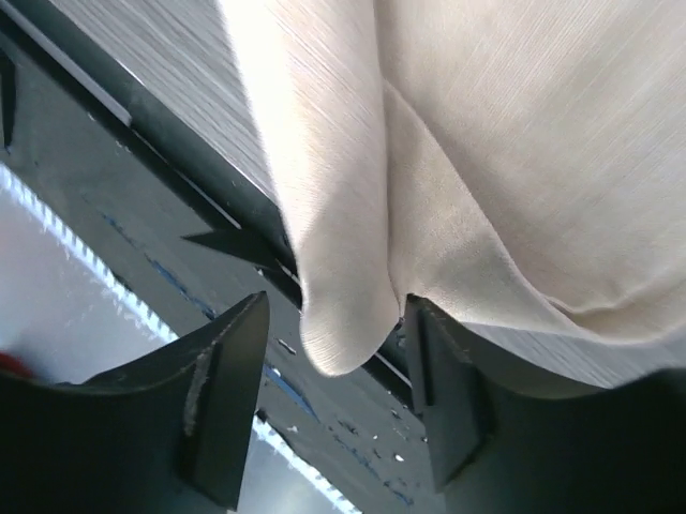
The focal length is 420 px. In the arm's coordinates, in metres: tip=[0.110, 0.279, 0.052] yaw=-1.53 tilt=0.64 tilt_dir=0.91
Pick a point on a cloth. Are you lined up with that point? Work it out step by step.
Cloth: pixel (477, 155)
Where the gripper would land, going straight down: (337, 306)
Offset right in the image: about 0.033 m
Offset up in the image: about 0.051 m
Image right, in the arm's axes = (cos(yaw), sin(yaw)) = (cos(-1.53), sin(-1.53)) = (0.041, -0.999)
Image up, in the arm's axes = (-sin(yaw), cos(yaw)) = (0.999, 0.041)
Move = offset right * image right + offset up * image up = 0.033 * (0.041, -0.999) + 0.051 * (0.999, 0.041) = (0.052, -0.031) m
New position = tip + move = (0.110, 0.279) + (0.052, -0.031) = (0.162, 0.248) m
Length of the move = sqrt(0.052^2 + (-0.031)^2) = 0.061 m
Lined up (within 0.02 m)? 0.061 >= 0.02, so no
